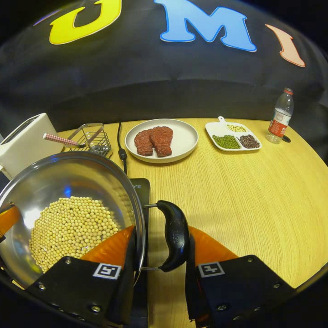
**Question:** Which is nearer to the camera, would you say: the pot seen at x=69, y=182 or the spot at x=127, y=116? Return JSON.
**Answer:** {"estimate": "pot seen at x=69, y=182"}

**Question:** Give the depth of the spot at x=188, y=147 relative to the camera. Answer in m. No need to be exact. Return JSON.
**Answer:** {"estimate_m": 0.39}

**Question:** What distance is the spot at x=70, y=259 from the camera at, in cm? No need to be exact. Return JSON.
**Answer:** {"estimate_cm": 6}

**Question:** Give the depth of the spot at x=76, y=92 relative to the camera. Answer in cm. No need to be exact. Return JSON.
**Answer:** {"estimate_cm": 41}

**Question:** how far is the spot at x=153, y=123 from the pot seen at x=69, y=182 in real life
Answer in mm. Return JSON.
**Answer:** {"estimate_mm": 341}

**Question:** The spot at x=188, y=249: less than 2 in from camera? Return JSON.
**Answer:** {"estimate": false}

